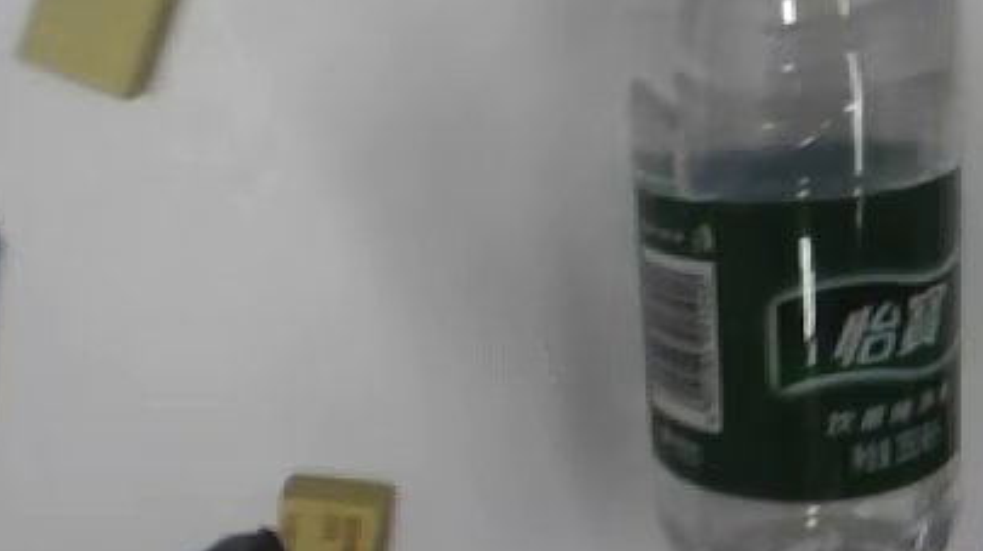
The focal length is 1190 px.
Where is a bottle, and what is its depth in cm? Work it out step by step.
Pixel: (797, 156)
Edges: (639, 192), (959, 192)
Span in pixels = 959 - 639 = 320 px
Real span ~ 5.5 cm
Distance = focal length * real span / span in pixels = 1190 * 5.5 / 320 = 20.5 cm
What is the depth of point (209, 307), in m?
0.246
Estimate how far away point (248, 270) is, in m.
0.245
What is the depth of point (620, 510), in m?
0.269
